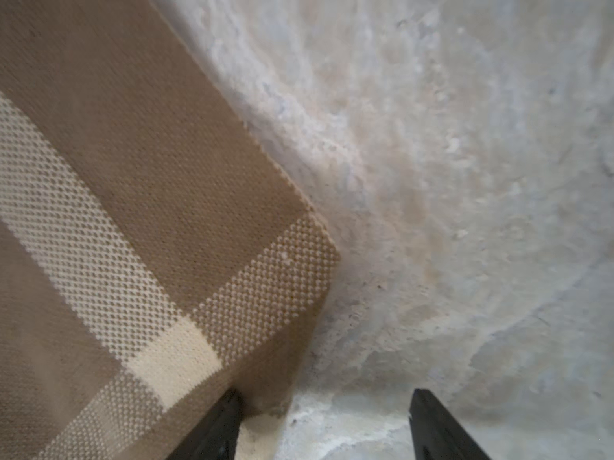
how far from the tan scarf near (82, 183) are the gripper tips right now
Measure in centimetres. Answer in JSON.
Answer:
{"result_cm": 10.7}
